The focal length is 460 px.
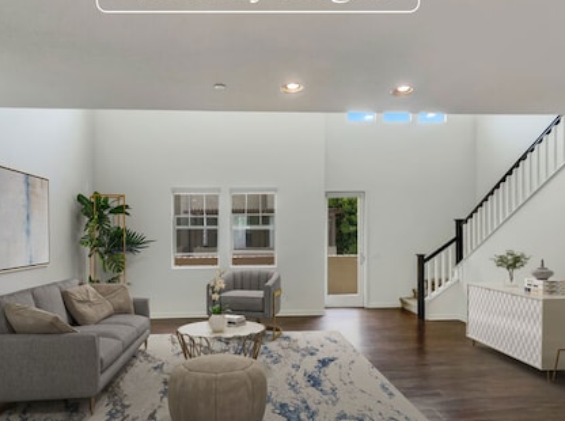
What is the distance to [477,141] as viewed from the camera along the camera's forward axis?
885cm

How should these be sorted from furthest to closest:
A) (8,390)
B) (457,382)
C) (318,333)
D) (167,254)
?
(167,254)
(318,333)
(457,382)
(8,390)

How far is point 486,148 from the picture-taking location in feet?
27.9

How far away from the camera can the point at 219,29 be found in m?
2.42

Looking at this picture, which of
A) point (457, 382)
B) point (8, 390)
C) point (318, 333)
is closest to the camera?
point (8, 390)

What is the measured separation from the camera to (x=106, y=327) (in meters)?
4.23

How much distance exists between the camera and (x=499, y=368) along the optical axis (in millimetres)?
4724

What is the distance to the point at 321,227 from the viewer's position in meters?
7.82

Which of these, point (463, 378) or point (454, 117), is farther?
point (454, 117)

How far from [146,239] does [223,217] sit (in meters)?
1.34

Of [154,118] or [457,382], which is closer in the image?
[457,382]

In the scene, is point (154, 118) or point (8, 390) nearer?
point (8, 390)

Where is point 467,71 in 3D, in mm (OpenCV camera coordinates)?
(1177, -875, 3115)

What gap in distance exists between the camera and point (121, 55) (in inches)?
108

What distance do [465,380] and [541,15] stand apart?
3230 mm

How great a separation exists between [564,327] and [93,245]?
591 centimetres

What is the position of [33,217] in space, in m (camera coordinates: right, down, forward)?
(-2.86, 0.09, 5.11)

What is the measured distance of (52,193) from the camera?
227 inches

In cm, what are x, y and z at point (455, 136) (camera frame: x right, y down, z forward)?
(320, -134, 893)

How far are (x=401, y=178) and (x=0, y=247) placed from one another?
677cm

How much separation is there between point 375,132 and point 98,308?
20.0 ft

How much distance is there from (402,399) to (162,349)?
2.77 m

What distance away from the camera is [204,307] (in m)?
7.54
